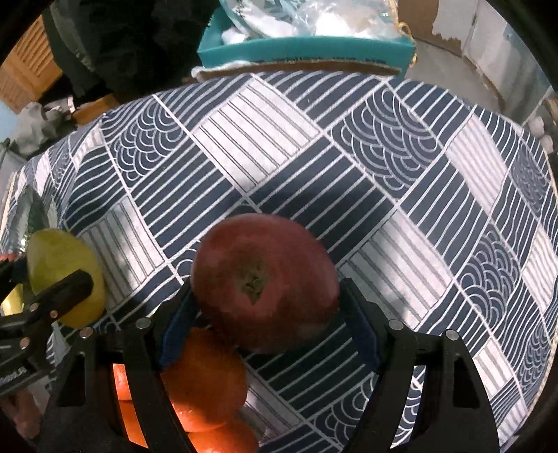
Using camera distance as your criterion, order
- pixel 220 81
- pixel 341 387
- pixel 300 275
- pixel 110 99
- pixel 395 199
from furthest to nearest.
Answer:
pixel 110 99 → pixel 220 81 → pixel 395 199 → pixel 341 387 → pixel 300 275

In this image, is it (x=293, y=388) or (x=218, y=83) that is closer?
(x=293, y=388)

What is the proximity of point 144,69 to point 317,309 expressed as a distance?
2.018 feet

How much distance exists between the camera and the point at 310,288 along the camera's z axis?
8.3cm

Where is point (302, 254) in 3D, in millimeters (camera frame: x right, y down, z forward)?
(13, 12, 85)

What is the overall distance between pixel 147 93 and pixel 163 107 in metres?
0.58

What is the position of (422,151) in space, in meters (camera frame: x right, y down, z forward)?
(0.118, -0.057, 0.129)

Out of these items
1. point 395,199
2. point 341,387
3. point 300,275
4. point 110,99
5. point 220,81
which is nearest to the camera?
point 300,275

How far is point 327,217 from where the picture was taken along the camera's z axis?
136mm

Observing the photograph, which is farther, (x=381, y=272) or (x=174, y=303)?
(x=381, y=272)

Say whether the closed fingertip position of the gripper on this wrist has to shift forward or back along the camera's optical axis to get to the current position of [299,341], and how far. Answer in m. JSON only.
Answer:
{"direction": "back", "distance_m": 0.042}

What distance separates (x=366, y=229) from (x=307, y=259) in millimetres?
67

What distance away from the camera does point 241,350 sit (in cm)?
12.1

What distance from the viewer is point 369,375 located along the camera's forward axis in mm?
104

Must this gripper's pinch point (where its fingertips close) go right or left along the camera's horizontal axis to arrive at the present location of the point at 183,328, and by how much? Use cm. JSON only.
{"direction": "left", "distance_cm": 3.9}

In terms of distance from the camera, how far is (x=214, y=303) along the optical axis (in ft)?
0.28

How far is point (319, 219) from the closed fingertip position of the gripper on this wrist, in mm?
51

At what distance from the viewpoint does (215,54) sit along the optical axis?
240mm

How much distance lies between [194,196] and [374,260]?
0.432 feet

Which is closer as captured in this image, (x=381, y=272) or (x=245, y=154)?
(x=381, y=272)

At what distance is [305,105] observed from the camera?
142 millimetres

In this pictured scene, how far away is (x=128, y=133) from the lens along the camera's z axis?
0.543ft

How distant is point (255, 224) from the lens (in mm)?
90

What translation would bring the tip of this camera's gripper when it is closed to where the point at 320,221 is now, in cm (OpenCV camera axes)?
(3.1, -3.9, 0.7)

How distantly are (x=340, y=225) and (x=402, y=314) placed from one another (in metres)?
0.07

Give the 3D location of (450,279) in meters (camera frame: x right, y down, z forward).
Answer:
(0.130, 0.039, 0.111)

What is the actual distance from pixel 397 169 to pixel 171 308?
16.4 centimetres
